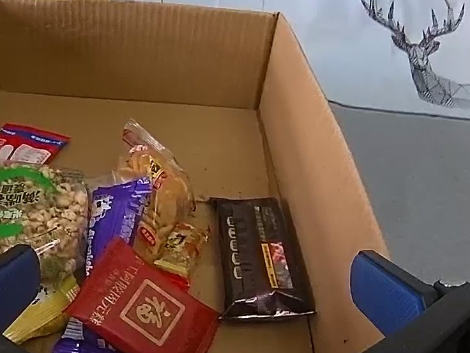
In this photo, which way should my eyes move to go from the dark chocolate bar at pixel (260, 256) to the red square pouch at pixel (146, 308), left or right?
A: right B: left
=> B: left
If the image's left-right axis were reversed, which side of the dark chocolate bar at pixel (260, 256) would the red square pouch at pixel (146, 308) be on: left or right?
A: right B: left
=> A: right
